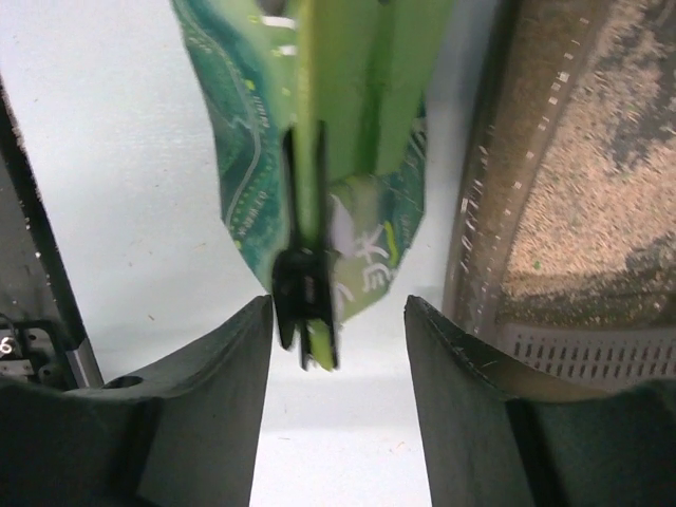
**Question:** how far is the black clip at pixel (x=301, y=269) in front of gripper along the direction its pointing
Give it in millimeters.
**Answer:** Around 16 mm to go.

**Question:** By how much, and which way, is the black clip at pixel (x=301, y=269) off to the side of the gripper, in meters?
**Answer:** About 0.015 m to the left, I think.

